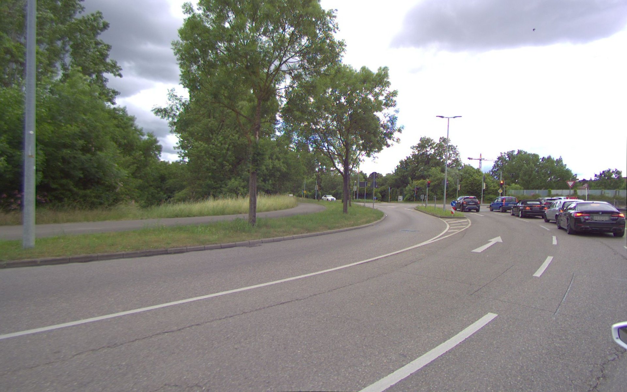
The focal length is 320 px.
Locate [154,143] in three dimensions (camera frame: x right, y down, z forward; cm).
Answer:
(-1756, -573, 3495)

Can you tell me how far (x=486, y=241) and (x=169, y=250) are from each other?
991 centimetres

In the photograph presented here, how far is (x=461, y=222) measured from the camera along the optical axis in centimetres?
1880

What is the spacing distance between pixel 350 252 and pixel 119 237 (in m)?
6.18

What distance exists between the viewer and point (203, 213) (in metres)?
17.6

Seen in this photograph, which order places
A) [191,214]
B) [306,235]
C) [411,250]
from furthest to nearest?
1. [191,214]
2. [306,235]
3. [411,250]

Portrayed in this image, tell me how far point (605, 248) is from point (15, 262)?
49.8 feet

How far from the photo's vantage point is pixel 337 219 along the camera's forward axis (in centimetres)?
1648

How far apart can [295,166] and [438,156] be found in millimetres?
39300

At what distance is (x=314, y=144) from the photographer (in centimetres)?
2209

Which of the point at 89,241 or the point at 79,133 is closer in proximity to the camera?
the point at 89,241

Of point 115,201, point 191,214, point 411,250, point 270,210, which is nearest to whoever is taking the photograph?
point 411,250

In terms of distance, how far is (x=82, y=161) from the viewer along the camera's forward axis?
13834 mm

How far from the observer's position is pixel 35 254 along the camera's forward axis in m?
6.83

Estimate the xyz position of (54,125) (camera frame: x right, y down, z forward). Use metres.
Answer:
(-11.19, -3.01, 13.78)

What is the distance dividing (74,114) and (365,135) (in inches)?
577

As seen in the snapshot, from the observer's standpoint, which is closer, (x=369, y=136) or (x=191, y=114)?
(x=191, y=114)

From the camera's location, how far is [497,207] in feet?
105

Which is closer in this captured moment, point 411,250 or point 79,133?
point 411,250

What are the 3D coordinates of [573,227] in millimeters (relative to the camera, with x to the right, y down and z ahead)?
(11411, 1235, 14245)

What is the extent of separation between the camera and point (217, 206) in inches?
759

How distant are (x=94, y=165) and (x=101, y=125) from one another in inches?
91.4

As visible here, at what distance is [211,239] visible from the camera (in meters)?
9.50
